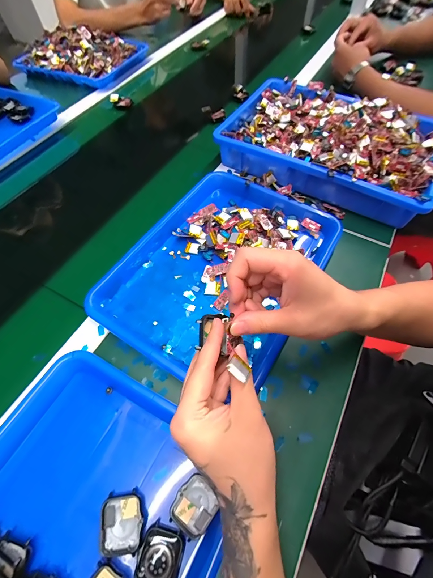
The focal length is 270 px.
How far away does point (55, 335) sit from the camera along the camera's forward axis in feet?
3.418

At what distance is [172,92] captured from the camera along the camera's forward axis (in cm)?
130.0

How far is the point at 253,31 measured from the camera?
71.03 inches

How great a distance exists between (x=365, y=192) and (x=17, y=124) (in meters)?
0.720

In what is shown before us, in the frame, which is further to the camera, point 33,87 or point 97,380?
point 33,87

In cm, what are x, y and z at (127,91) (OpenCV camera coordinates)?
(-26.4, -58.7, 79.3)

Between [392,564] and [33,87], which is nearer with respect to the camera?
[392,564]

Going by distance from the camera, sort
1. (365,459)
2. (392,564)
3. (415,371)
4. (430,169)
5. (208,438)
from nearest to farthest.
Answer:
(208,438)
(392,564)
(365,459)
(430,169)
(415,371)

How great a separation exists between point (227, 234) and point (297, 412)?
25.6cm

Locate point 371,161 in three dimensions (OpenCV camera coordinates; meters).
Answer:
(0.240, -0.199, 0.415)

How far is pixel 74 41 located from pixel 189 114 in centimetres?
74.7

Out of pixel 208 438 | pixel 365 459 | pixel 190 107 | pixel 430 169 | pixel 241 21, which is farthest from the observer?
pixel 190 107

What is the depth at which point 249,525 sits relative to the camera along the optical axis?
18.2cm

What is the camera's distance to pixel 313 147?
454 millimetres

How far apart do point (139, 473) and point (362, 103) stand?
0.674m

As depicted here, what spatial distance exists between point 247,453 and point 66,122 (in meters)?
0.756

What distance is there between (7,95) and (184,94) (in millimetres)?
890

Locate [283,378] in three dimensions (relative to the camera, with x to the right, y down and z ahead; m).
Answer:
(0.082, 0.109, 0.326)

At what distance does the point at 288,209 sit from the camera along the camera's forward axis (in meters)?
0.449

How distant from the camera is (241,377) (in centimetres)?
20.8

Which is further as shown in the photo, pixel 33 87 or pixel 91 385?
pixel 33 87

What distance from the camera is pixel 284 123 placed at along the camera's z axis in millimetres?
510

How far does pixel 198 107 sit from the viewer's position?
1322mm
